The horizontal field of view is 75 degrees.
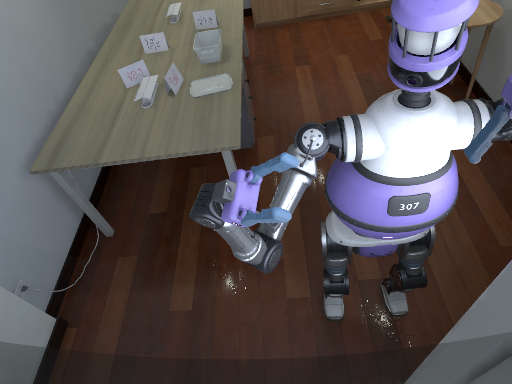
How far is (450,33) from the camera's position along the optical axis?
0.628 metres

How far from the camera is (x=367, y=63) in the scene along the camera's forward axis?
3383 millimetres

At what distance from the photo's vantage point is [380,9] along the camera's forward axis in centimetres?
409.3

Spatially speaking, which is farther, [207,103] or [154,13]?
[154,13]

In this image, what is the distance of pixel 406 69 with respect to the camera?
70.5cm

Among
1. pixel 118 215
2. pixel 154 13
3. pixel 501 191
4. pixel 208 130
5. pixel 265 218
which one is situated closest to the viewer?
pixel 265 218

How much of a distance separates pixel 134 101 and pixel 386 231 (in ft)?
5.820

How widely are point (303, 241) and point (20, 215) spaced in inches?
66.14

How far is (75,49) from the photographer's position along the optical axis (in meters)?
2.617

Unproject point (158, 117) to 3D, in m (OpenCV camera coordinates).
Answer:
(-0.581, -0.444, 2.005)

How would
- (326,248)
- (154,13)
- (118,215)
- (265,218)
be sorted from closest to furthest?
1. (265,218)
2. (326,248)
3. (118,215)
4. (154,13)

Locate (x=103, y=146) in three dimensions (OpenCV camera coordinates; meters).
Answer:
(-0.863, -0.257, 1.902)

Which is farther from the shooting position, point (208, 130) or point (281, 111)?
point (281, 111)

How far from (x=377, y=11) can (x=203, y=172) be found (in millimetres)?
3084

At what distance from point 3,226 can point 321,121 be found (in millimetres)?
2357

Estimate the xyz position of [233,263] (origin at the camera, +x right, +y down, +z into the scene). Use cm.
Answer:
(-14.4, 45.7, 214.9)

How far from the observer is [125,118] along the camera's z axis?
6.728ft

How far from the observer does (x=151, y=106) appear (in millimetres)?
2093

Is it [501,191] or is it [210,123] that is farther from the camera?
[501,191]

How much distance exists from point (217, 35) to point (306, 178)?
1.908 meters

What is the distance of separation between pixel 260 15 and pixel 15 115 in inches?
122.42

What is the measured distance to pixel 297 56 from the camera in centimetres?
367.4

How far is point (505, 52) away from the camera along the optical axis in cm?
241.5
